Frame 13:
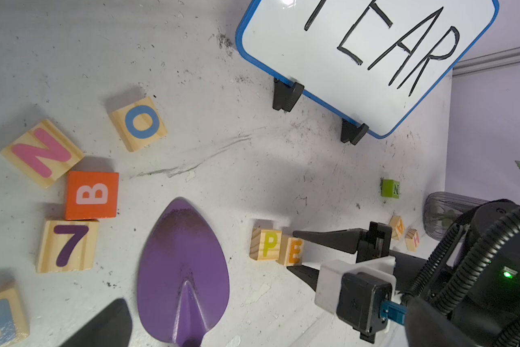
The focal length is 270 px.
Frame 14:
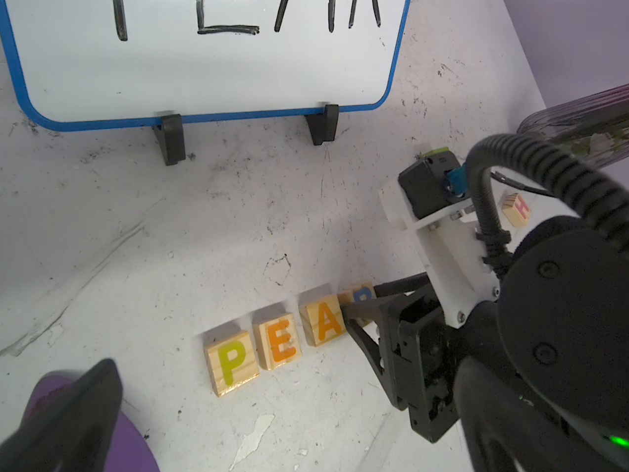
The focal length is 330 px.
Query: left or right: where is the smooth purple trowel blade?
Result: left
